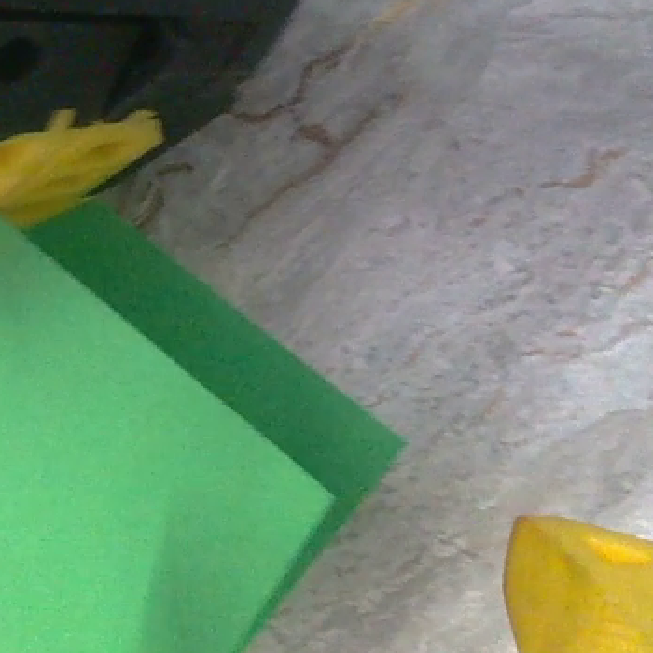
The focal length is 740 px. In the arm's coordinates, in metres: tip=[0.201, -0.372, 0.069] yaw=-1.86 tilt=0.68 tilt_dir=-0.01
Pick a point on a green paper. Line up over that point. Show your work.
Green paper: pixel (295, 407)
Spot straight below the gripper: (294, 519)
Error right in the picture ≈ 0.002 m
Error up in the picture ≈ 0.021 m
Picture right, in the arm's axes = (cos(yaw), sin(yaw)) = (cos(-1.86), sin(-1.86)) = (-0.285, -0.958)
Picture up, in the arm's axes = (-sin(yaw), cos(yaw)) = (0.958, -0.285)
Move = error right × picture right + error up × picture up = 0.002 × (-0.285, -0.958) + 0.021 × (0.958, -0.285) = (0.020, -0.008) m
Goal = tip + move = (0.201, -0.372) + (0.020, -0.008) = (0.221, -0.380) m
Length of the move = √(0.020² + (-0.008)²) = 0.022 m
Lined up before the move (within 0.02 m)? 0.022 ≥ 0.02, so no
